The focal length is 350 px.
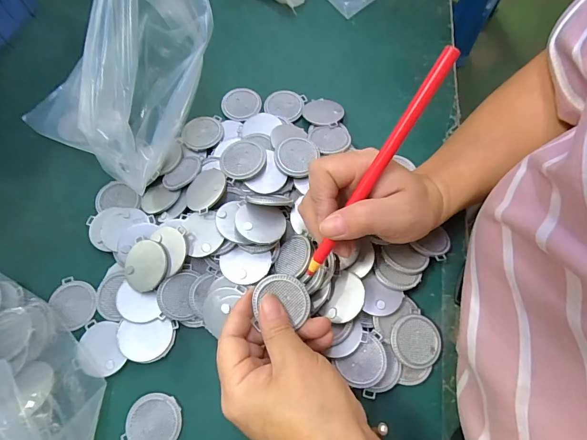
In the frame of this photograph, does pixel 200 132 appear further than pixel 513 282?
Yes

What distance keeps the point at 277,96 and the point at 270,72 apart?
30 mm

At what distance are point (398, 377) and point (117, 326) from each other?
8.80 inches

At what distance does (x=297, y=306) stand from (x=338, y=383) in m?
0.060

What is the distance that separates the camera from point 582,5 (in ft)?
0.800

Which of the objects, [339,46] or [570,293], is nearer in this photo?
[570,293]

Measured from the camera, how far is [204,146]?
0.342 meters

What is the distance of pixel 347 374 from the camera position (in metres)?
0.259

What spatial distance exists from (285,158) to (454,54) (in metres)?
0.154

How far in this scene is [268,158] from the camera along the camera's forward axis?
315 mm

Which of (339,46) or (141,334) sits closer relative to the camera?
(141,334)

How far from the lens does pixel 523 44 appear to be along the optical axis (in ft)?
4.425

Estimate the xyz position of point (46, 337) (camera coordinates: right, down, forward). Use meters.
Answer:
(-0.191, 0.091, 0.273)

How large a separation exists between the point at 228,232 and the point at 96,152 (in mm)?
128

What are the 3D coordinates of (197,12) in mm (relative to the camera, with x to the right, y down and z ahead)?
(-80, -175, 296)

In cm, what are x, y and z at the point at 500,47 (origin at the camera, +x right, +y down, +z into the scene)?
(79.8, -66.5, 135.5)

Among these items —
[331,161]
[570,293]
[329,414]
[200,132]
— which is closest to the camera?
[570,293]

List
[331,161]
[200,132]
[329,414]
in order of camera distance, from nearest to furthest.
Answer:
[329,414] < [331,161] < [200,132]

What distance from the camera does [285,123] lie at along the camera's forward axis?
0.341 m

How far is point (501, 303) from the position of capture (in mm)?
204

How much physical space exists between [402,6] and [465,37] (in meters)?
0.937

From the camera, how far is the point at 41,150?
13.75 inches

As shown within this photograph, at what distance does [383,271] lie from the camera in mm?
288
